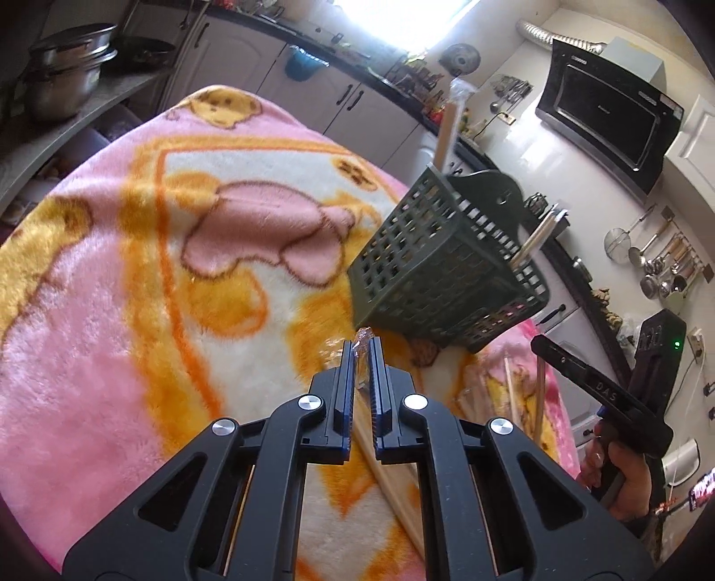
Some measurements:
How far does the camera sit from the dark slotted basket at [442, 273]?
Roughly 18.5 centimetres.
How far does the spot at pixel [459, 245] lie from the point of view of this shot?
About 16.7 centimetres from the camera.
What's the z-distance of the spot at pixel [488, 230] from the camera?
25.2 centimetres.
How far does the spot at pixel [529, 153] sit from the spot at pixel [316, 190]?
I'd say 163.8 centimetres.
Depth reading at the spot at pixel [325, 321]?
It's 19.9 centimetres away.
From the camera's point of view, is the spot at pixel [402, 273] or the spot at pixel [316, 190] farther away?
The spot at pixel [316, 190] is the farther one.
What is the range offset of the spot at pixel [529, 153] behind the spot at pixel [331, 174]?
Around 92.6 centimetres, I think.
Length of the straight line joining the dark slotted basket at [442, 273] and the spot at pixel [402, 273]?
roughly 2.8 centimetres
